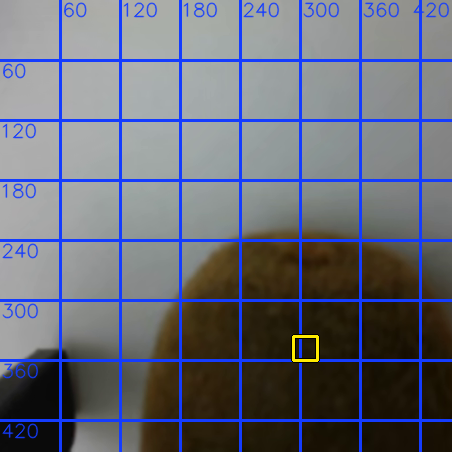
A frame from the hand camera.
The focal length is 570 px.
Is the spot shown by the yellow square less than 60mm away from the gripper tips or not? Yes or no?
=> yes
